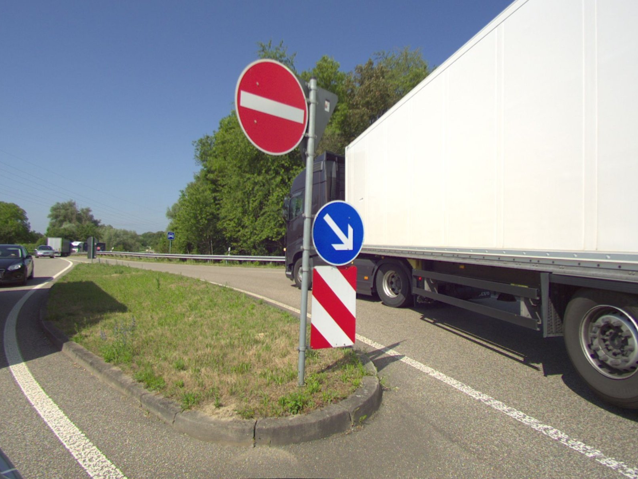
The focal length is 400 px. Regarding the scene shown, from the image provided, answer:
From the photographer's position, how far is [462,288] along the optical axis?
617 cm

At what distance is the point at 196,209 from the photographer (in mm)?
38230

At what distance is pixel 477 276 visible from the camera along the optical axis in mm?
6897

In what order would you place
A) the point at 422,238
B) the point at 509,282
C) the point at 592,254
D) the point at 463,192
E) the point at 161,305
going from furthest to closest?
the point at 161,305 > the point at 422,238 > the point at 509,282 > the point at 463,192 > the point at 592,254

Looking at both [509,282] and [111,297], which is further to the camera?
[111,297]

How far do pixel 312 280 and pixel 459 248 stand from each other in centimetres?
617

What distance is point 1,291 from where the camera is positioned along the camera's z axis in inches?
476

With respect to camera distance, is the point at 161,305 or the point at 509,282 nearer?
the point at 509,282

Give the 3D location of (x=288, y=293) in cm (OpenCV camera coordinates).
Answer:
(-90, 151, 1149)

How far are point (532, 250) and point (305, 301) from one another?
5954mm

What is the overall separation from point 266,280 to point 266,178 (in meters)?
17.1

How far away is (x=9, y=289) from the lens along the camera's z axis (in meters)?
12.6

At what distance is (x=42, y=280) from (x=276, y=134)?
1735cm

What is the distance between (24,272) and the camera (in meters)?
13.6

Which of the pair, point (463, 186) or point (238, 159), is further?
point (238, 159)

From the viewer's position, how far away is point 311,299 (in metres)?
9.96

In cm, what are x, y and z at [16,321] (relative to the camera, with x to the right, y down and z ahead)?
(-580, 153, 725)

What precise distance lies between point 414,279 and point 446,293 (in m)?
1.08

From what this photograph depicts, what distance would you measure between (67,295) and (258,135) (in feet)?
31.2

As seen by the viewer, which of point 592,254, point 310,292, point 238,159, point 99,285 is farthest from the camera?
point 238,159

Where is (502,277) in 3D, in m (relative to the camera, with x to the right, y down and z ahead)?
(2.39, 0.48, 5.40)

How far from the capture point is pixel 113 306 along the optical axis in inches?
318

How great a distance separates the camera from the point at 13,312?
8.30 meters
